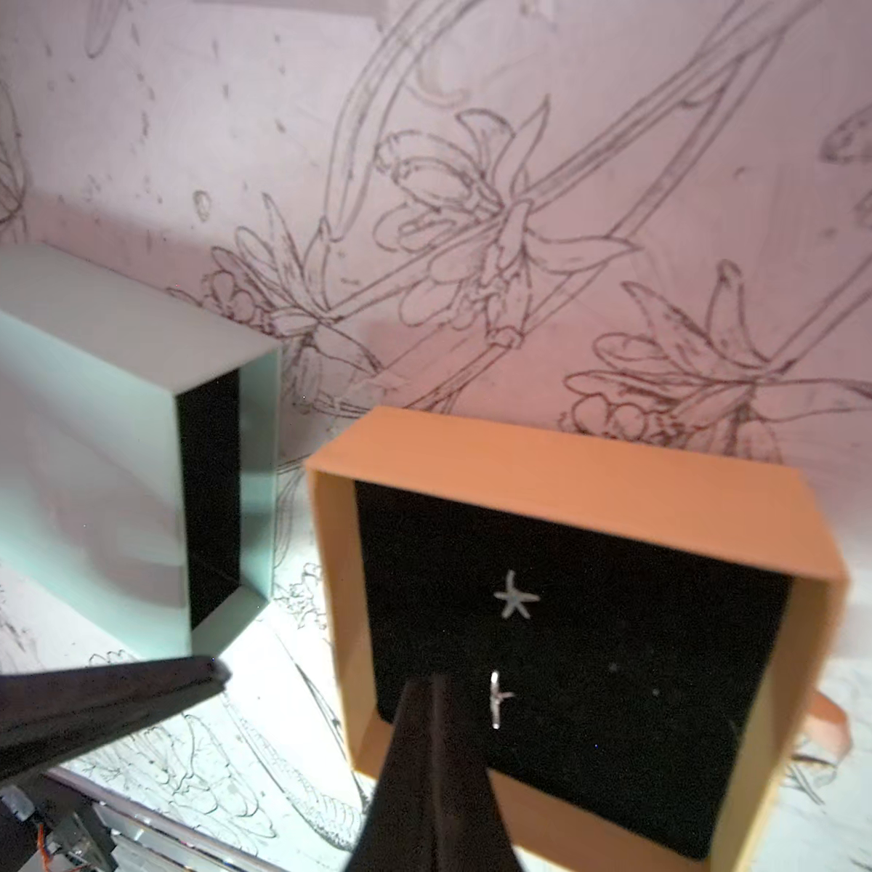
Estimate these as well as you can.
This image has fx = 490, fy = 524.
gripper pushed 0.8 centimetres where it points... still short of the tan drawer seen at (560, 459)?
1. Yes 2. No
1
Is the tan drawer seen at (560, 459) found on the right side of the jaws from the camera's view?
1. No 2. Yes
2
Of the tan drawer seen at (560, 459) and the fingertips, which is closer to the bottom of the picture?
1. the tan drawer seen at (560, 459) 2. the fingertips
2
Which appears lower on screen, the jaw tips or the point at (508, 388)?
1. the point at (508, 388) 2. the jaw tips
2
